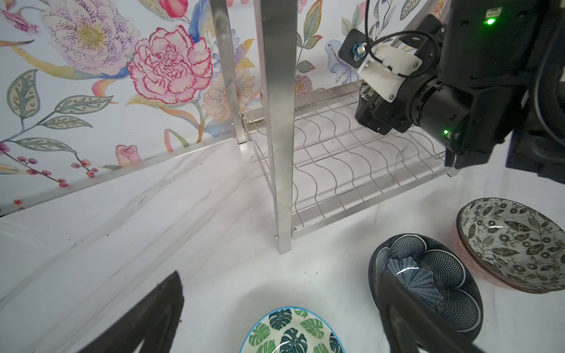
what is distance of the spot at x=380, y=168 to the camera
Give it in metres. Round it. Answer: Approximately 0.43 metres.
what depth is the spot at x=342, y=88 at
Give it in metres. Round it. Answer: Approximately 0.50 metres.
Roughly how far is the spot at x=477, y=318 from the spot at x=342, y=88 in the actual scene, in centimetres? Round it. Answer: Approximately 45 centimetres.
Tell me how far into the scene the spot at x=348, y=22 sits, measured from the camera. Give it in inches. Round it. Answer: Approximately 19 inches.
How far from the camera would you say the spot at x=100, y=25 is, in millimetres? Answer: Approximately 314 millimetres.
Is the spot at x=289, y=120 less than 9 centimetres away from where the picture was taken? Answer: Nope.
